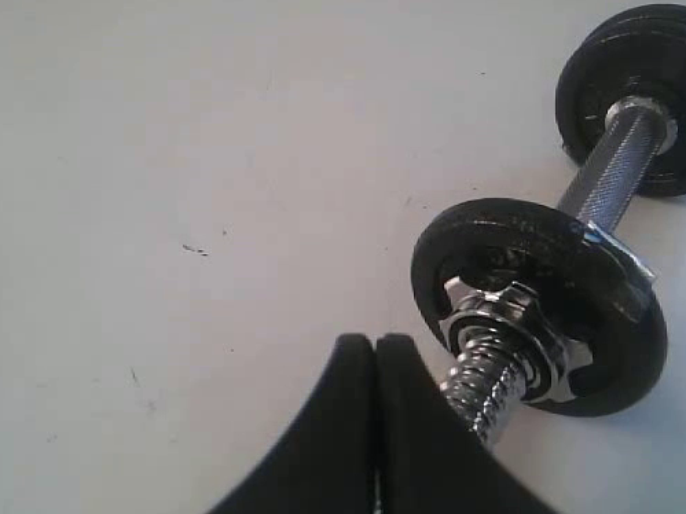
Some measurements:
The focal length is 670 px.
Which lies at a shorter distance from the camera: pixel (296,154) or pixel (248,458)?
pixel (248,458)
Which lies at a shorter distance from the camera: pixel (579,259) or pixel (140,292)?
pixel (579,259)
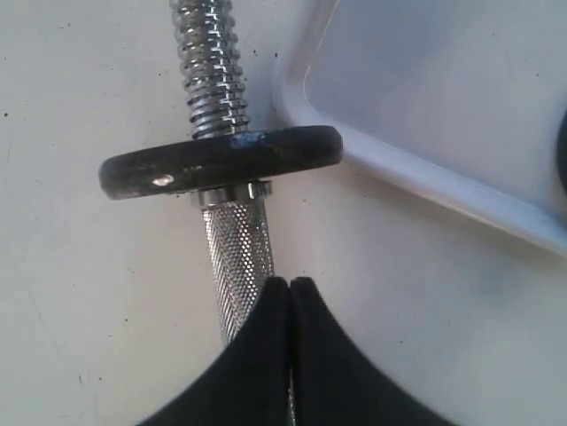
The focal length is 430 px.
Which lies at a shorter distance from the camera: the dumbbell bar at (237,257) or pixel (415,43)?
the dumbbell bar at (237,257)
